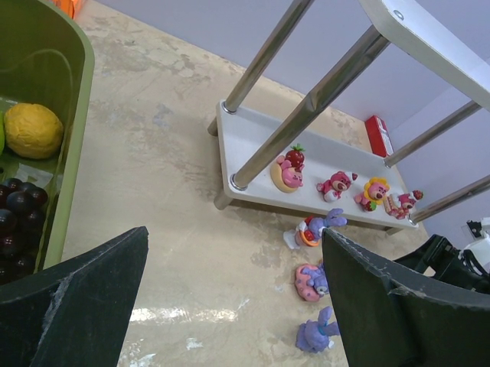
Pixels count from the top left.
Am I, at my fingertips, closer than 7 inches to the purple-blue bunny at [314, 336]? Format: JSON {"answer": false}
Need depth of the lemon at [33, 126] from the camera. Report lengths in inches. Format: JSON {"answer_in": 12.4}
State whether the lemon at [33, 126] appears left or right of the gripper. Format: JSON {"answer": "left"}
